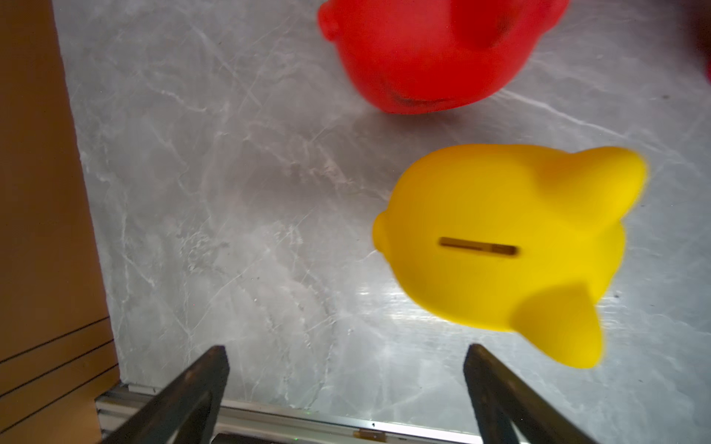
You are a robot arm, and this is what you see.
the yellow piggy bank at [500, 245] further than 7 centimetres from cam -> yes
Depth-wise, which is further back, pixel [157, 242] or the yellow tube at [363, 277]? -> no yellow tube in this image
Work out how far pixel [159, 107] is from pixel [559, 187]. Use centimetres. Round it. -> 35
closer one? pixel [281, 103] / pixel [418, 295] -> pixel [418, 295]
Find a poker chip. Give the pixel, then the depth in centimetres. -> not in this picture
